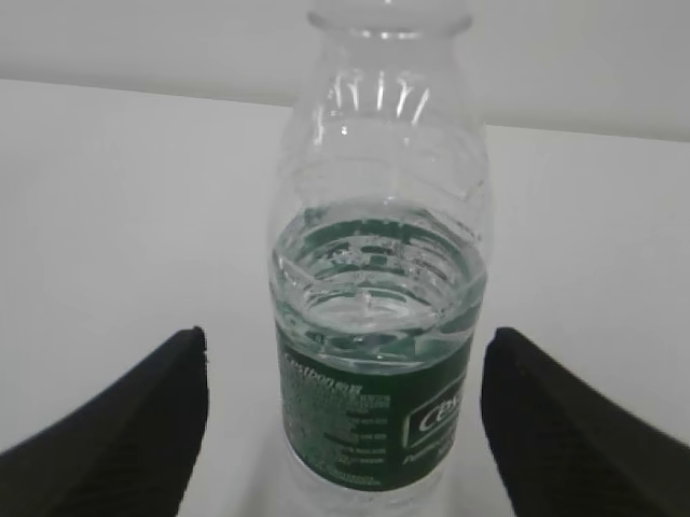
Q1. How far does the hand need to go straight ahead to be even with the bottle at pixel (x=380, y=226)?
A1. Approx. 18.6 centimeters.

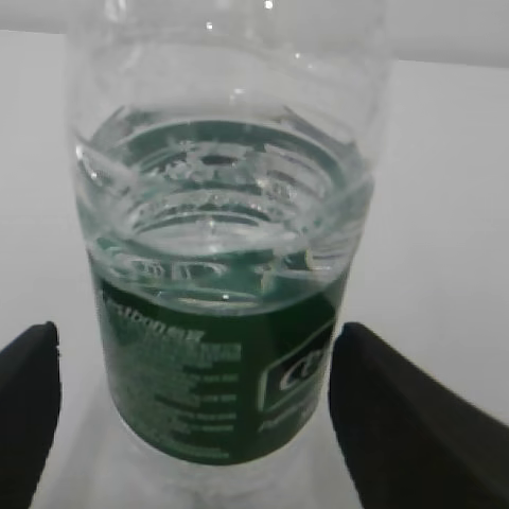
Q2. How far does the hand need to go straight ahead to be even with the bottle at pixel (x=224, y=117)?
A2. Approx. 21.2 centimeters.

